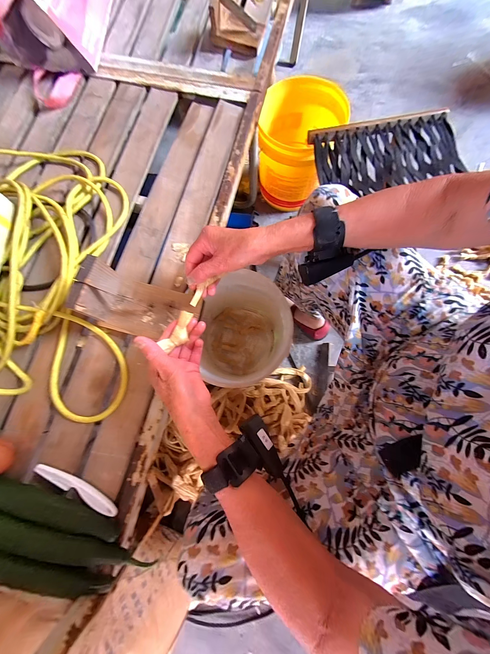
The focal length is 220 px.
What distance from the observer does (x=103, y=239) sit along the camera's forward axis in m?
0.39

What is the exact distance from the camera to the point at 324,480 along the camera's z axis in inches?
11.77

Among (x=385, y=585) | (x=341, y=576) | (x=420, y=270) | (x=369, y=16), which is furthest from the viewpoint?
(x=369, y=16)

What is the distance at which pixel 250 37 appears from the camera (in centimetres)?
46.3

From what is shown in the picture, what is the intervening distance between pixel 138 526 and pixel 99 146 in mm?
756

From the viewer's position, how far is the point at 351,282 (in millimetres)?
327

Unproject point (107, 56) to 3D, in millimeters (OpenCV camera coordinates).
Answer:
(-306, -597, 492)

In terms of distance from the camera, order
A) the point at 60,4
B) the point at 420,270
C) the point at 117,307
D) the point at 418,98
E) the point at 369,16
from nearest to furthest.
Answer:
the point at 420,270 → the point at 117,307 → the point at 60,4 → the point at 418,98 → the point at 369,16

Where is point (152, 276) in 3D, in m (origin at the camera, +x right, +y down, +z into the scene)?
(-0.164, -0.088, 0.384)

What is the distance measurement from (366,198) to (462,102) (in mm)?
1239

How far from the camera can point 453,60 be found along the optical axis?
938 millimetres

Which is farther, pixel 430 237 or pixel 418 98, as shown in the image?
pixel 418 98

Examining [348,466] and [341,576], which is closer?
[341,576]

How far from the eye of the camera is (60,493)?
0.31 m

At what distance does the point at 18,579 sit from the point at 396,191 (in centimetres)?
65.6

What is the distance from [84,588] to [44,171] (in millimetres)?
703

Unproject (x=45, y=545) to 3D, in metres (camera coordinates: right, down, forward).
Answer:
(-0.257, 0.281, 0.276)

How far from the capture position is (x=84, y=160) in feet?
1.46

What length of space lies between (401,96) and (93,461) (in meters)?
1.56

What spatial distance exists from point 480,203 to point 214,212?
35.6cm

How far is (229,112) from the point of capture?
46.2cm

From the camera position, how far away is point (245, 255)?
0.26 m

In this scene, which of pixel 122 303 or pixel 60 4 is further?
pixel 60 4
